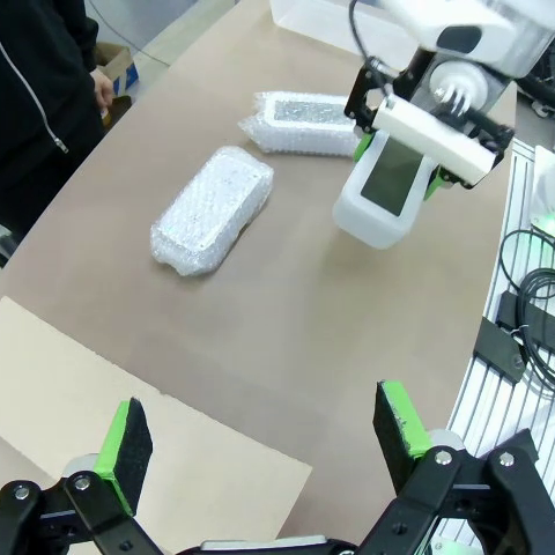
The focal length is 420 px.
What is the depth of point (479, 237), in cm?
50.9
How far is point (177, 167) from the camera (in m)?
0.573
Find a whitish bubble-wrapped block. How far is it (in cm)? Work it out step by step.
Location: (213, 212)
Endpoints: (182, 190), (240, 234)
Size in pixels = sqrt((240 - 182)**2 + (234 - 190)**2) = 73 px
Actual size ~ 8.8 cm
Depth = focal length * actual size / size in pixels = 420 * 8.8 / 73 = 50.6 cm
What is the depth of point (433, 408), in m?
0.428
